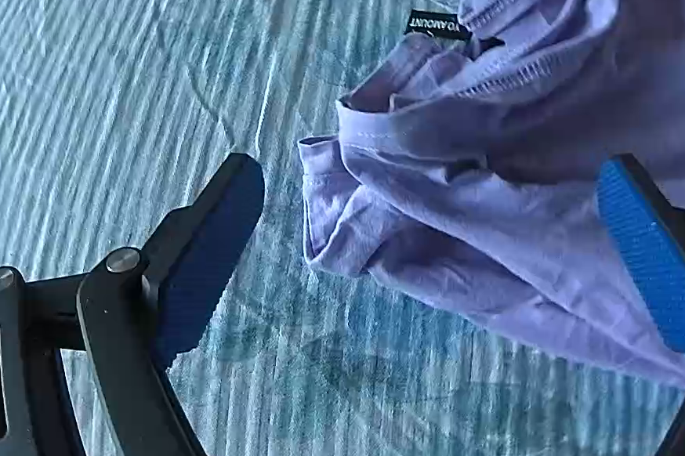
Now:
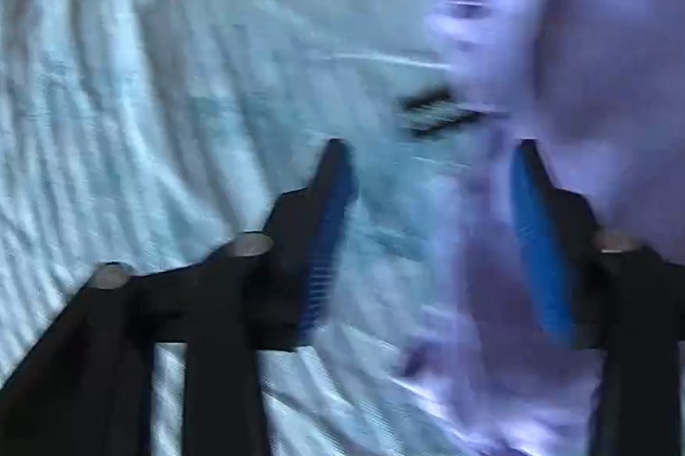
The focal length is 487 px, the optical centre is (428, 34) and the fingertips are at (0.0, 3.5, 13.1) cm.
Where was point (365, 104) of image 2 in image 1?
[388, 3]
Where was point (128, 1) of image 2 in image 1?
out of view
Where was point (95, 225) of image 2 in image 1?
out of view
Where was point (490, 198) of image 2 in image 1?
[443, 77]
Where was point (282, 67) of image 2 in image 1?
out of view
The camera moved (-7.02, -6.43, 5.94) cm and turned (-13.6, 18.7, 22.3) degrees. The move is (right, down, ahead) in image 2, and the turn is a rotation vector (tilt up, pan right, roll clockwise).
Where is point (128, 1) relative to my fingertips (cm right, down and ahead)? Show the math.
In image 1: out of view, so can't triangulate
Depth: about 19.7 cm
Right of the camera: about -14.1 cm
Down from the camera: about -1.5 cm
From the fingertips = (right, down, depth) - fingertips = (-14.1, -1.5, 19.7) - (0.0, 3.5, 13.1) = (-14.1, -5.0, 6.6) cm
Would closing now pinch that exact spot? no
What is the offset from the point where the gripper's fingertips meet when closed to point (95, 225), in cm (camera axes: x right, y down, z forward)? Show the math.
In image 1: out of view, so can't triangulate
Depth: about 15.4 cm
Right of the camera: about -13.7 cm
Down from the camera: about 7.9 cm
From the fingertips = (right, down, depth) - fingertips = (-13.7, 7.9, 15.4) - (0.0, 3.5, 13.1) = (-13.7, 4.4, 2.3) cm
Would closing now pinch that exact spot? no
